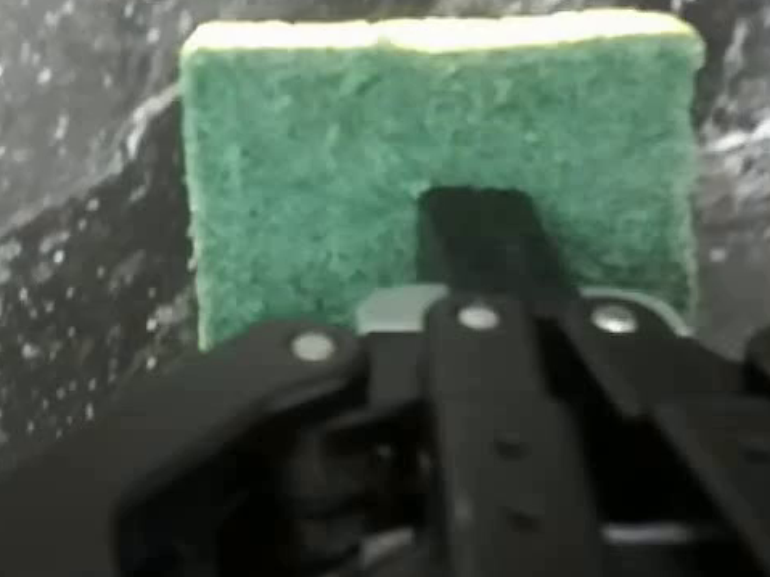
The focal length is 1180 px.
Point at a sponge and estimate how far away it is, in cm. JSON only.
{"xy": [309, 171], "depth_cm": 16.6}
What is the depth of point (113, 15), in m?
0.176
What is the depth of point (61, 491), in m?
0.097
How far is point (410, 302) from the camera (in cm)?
14.3
